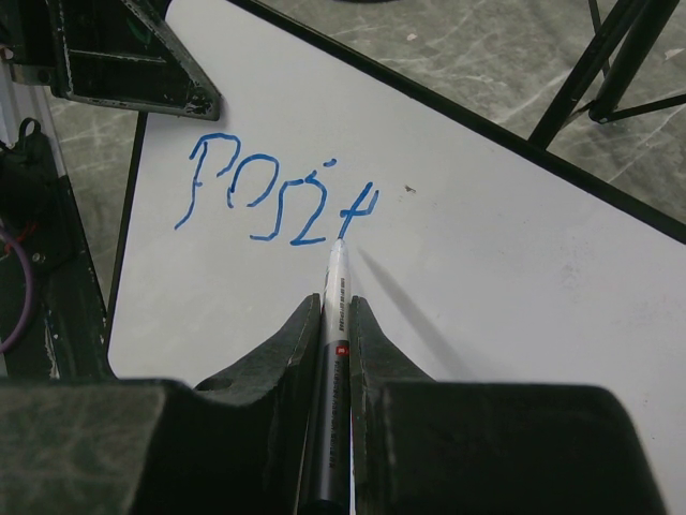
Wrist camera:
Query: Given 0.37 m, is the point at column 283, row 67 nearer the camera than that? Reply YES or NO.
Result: YES
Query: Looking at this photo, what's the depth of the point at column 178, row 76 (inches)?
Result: Roughly 8.1 in.
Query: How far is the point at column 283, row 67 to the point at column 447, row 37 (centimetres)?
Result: Approximately 32.8 cm.
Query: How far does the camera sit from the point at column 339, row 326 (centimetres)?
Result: Around 13.1 cm.
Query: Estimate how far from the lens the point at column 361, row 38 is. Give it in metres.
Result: I'd say 0.479 m.
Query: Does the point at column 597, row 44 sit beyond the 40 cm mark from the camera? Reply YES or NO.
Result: NO
